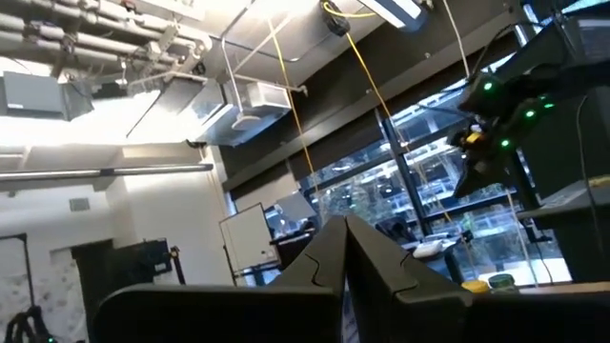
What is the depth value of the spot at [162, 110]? 134.2 in
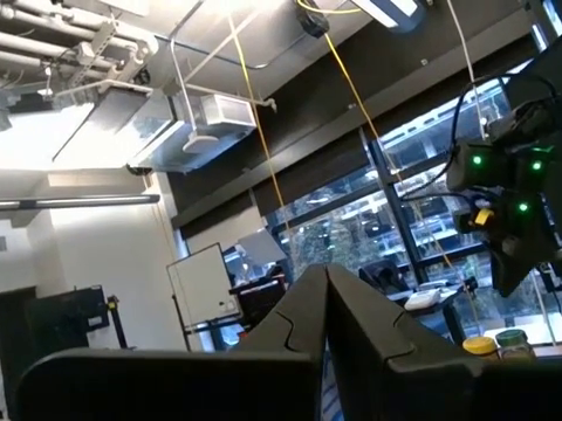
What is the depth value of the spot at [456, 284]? 91.3 in
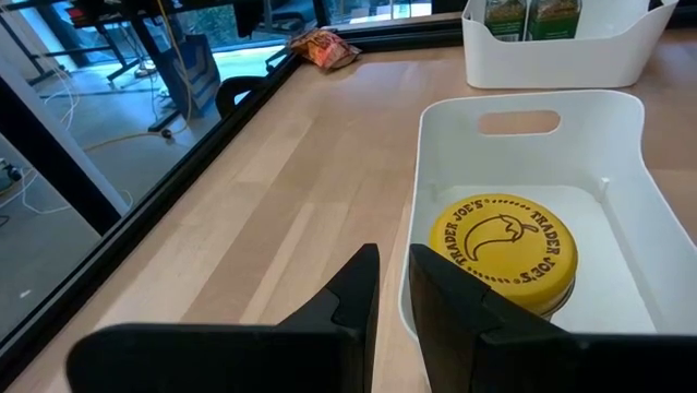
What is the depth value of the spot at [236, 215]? 13.3 in
